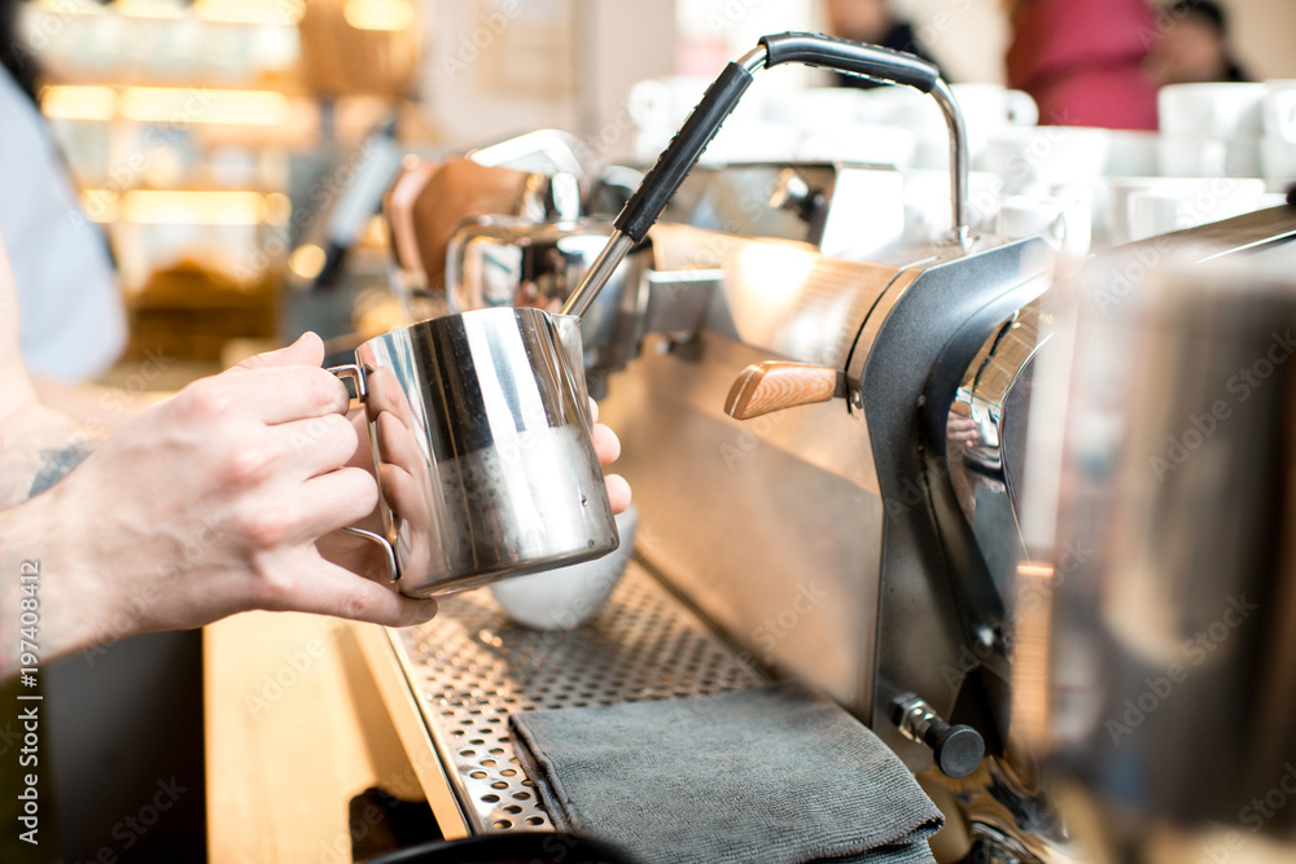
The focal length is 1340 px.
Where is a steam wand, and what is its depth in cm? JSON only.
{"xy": [730, 99], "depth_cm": 76.0}
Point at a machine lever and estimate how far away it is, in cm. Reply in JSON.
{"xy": [782, 387], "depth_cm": 75.0}
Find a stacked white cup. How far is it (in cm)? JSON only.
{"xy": [1211, 130], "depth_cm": 92.1}
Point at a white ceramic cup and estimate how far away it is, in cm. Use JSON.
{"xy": [1190, 204], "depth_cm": 78.4}
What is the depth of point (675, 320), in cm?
95.2
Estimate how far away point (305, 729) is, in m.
0.92
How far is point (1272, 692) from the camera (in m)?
0.47
